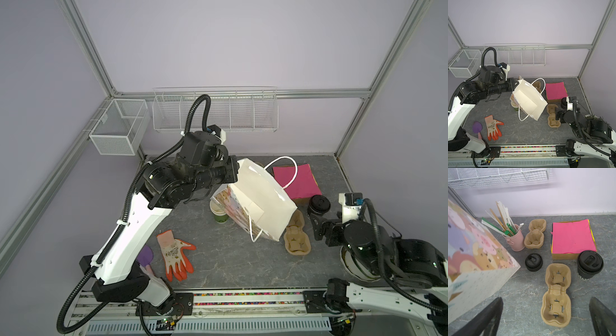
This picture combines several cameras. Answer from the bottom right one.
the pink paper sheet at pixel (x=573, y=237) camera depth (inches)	19.6
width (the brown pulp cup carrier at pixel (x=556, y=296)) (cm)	9.3
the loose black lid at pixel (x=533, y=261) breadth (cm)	8.9
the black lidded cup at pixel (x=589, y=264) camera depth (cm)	33.1
